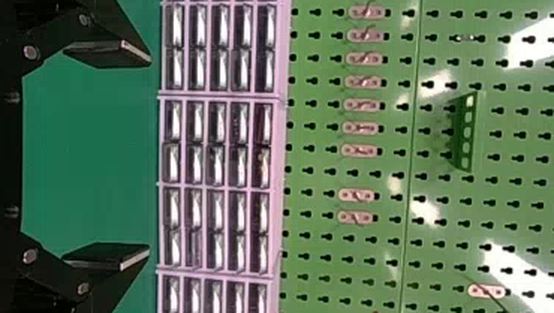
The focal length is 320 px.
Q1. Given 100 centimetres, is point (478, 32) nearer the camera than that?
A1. Yes

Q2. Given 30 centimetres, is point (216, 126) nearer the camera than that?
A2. No

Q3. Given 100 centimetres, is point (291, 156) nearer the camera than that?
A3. Yes

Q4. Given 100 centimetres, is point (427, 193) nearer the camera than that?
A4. Yes

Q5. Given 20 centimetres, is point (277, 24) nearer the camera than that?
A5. No

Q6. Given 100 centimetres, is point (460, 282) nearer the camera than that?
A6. Yes

